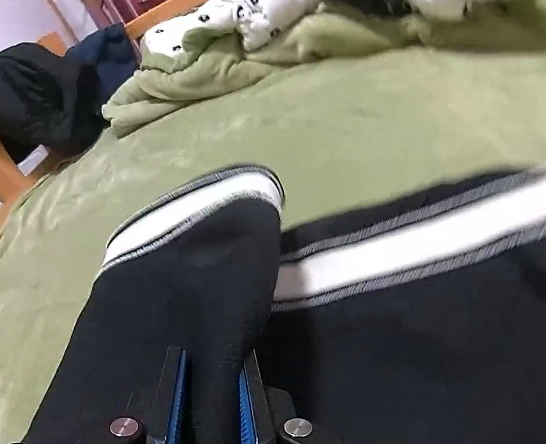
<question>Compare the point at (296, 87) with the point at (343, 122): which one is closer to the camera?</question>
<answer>The point at (343, 122)</answer>
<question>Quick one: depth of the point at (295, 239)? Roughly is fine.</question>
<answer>273 mm</answer>
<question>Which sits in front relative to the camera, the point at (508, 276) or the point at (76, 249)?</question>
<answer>The point at (508, 276)</answer>
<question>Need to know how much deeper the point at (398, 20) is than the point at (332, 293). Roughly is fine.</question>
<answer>338 mm</answer>
